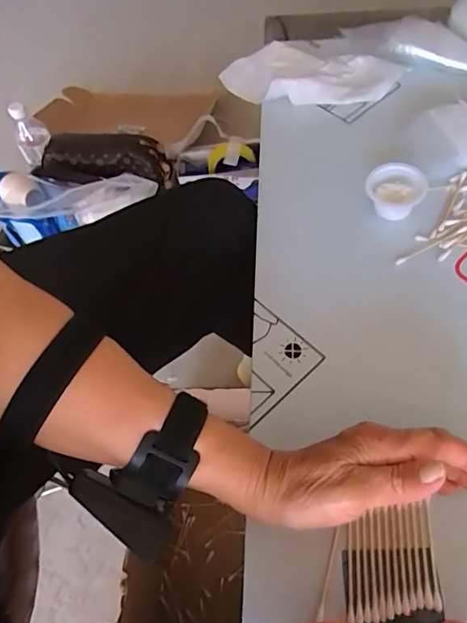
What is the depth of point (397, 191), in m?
0.440
